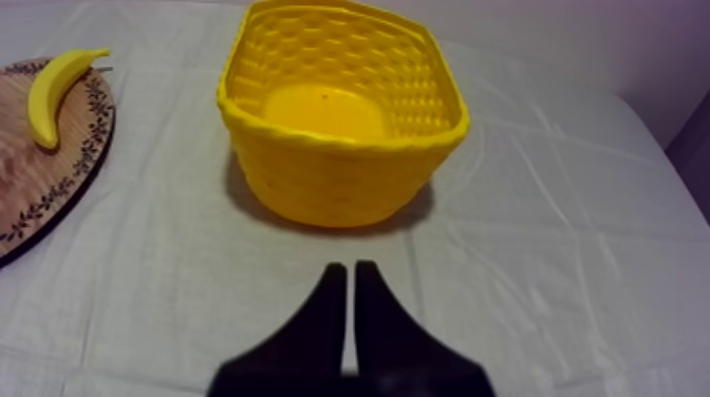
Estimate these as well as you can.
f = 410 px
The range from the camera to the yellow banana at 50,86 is 306 mm.
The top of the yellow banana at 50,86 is 39 mm above the table.
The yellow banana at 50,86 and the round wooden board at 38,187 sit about 115 mm from each other.
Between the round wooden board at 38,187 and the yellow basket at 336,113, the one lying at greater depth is the yellow basket.
